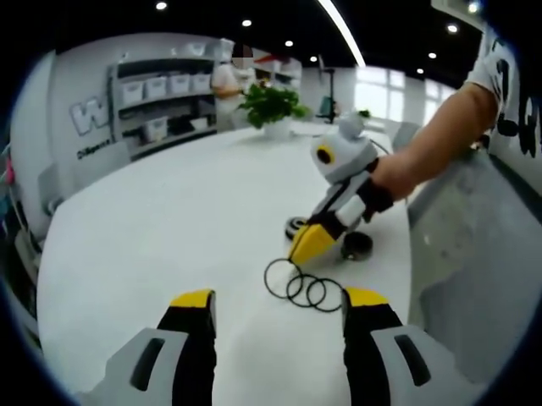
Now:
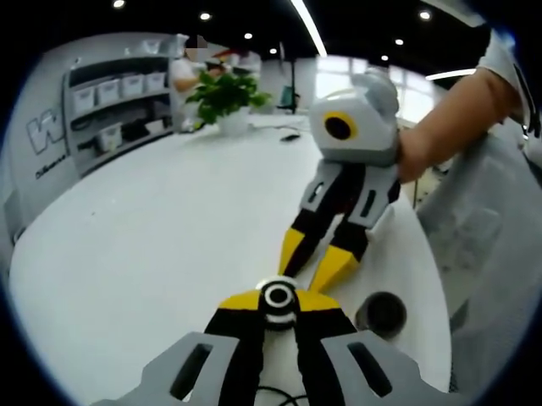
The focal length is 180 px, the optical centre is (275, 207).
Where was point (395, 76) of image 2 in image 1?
[431, 89]
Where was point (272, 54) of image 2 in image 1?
[312, 62]
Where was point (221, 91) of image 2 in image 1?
[268, 102]
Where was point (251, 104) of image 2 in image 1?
[293, 114]
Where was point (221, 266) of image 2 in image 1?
[269, 215]
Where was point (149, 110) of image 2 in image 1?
[194, 108]
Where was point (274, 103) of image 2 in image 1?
[314, 112]
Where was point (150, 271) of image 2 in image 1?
[222, 215]
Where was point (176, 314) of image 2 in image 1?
[240, 234]
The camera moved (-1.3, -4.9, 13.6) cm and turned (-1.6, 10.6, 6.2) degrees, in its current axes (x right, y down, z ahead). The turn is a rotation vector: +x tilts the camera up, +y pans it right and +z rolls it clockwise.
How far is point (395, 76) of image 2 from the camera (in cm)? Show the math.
In image 1: (431, 89)
Lens distortion: too large to triangulate
Depth by eye ≈ 302.5 cm
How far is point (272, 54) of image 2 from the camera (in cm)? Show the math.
In image 1: (312, 62)
Lens distortion: too large to triangulate
Depth by eye ≈ 368.9 cm
